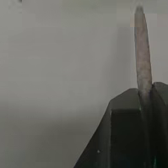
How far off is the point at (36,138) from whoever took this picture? 0.114m
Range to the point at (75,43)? 0.125m
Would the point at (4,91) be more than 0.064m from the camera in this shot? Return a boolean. True
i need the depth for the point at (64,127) 0.116m
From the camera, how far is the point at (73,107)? 0.118m
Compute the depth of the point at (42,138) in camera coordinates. 0.114m
